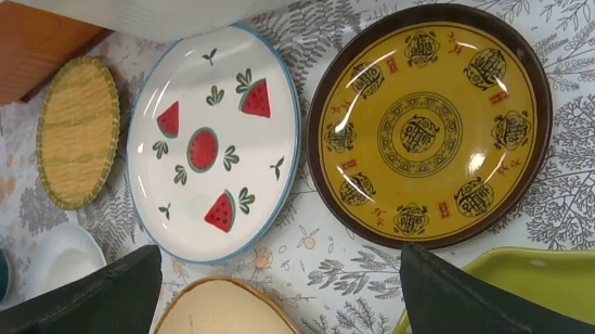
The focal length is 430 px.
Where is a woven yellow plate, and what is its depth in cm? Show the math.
Pixel: (80, 115)
Edges: (69, 208), (86, 57)
Apparent size = √((86 - 69)² + (208 - 57)²) = 152 px
Real size ≈ 17.4 cm
Depth = focal length × real size / apparent size = 430 × 17.4 / 152 = 49.2 cm
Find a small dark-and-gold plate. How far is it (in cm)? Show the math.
Pixel: (429, 123)
Edges: (338, 217), (519, 36)
Apparent size = √((519 - 338)² + (217 - 36)²) = 256 px
Real size ≈ 14.9 cm
Depth = focal length × real size / apparent size = 430 × 14.9 / 256 = 25.0 cm
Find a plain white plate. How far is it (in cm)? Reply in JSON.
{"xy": [68, 254], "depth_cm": 47.6}
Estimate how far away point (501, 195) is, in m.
0.235
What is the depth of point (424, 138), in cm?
27.0
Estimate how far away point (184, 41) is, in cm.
39.0
